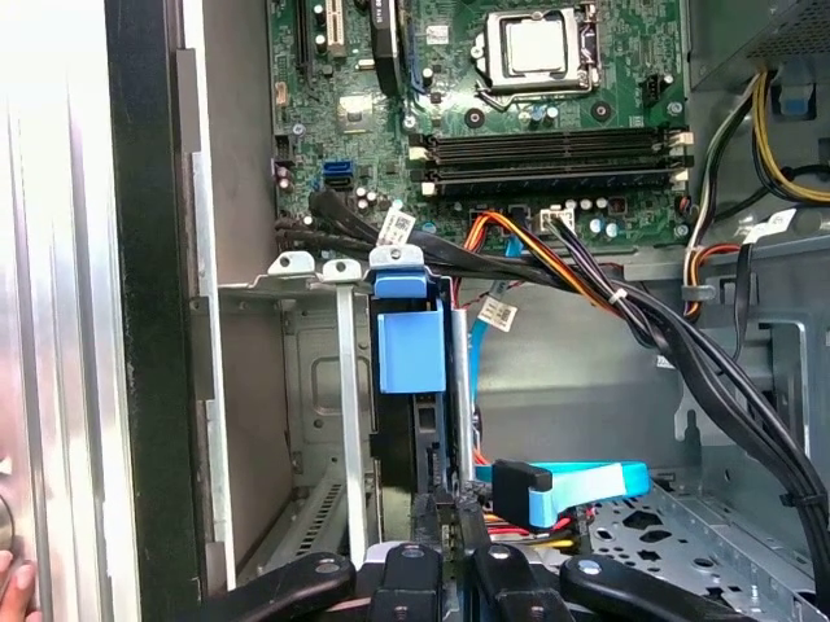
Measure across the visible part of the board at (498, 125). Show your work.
True size ≈ 24.2 cm
Endpoints: (274, 125), (684, 125)
Size in pixels = 684 - 274 = 410 px
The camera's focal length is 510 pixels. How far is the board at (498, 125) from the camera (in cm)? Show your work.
Distance from the camera = focal length * true size / size in pixels = 510 * 24.2 / 410 = 30.1 cm
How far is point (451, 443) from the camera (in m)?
0.18
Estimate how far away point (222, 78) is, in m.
0.22
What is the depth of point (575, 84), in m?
0.30
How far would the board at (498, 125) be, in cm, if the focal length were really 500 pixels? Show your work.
Distance from the camera = focal length * true size / size in pixels = 500 * 24.2 / 410 = 29.5 cm
